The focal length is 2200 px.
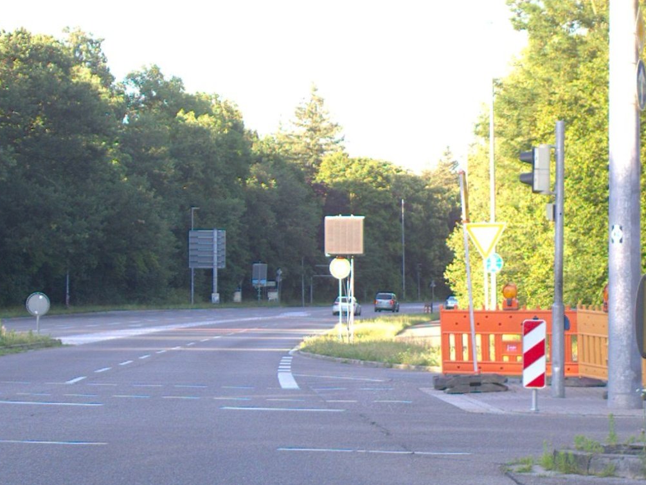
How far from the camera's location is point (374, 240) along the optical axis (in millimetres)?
63909

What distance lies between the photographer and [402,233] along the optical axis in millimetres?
64089

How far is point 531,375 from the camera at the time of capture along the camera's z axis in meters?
24.9

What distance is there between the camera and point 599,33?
7066cm

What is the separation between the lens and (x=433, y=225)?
44.3 meters

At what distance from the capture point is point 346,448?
18078 mm

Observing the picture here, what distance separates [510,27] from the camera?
69.9 m

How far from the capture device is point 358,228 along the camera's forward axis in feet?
211
